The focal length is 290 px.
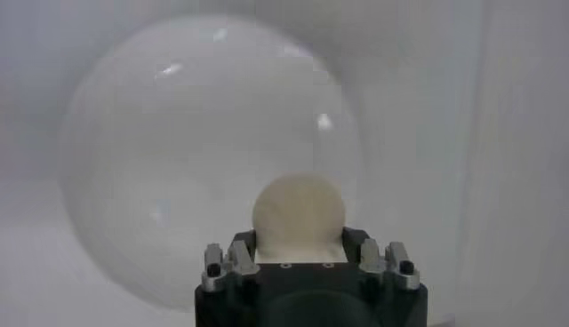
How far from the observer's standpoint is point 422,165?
1.336 ft

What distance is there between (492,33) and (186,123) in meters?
0.436

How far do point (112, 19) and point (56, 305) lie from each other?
0.957 feet

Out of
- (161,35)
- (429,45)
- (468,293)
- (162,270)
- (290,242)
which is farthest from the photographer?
(468,293)

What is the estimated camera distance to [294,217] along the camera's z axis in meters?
0.220

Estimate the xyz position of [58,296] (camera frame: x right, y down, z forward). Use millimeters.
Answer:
(-233, 130, 296)

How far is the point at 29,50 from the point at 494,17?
0.556m

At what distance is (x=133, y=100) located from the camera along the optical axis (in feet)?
0.931

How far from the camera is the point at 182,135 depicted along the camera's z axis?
0.307m

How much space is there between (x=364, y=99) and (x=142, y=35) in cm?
25.5

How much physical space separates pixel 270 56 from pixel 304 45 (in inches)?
2.02

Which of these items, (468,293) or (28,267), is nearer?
(28,267)

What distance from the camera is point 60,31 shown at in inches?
10.66

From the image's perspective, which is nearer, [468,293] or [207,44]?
[207,44]

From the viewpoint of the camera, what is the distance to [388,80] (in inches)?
14.76

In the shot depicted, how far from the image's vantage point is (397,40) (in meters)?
0.371

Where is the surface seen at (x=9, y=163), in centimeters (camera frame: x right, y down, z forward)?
(-25.9, -0.5, 27.1)

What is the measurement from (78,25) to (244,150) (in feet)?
0.647

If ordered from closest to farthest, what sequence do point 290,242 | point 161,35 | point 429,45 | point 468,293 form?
point 290,242, point 161,35, point 429,45, point 468,293

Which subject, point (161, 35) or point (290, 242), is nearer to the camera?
point (290, 242)

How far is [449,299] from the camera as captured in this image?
1.489 ft

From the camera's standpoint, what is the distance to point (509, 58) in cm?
42.5

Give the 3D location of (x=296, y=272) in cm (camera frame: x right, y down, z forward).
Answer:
(0.5, 5.7, 16.0)
